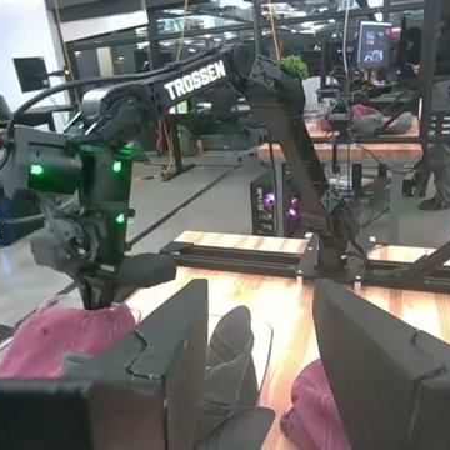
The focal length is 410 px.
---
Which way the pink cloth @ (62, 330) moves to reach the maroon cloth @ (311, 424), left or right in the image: right.
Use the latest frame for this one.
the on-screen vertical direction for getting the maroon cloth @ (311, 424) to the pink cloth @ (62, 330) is up
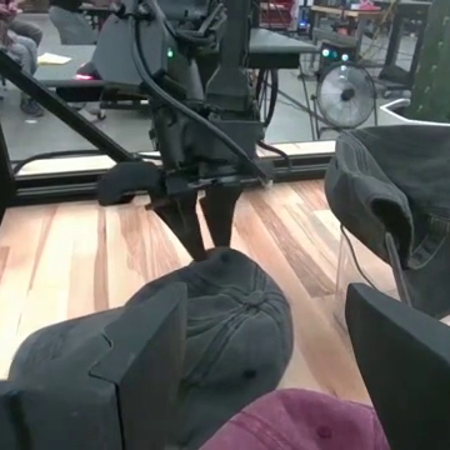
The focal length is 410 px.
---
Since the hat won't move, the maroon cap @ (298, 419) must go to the right in the image to meet it.
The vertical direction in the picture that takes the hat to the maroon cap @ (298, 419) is down.
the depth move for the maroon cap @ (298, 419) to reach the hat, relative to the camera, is farther
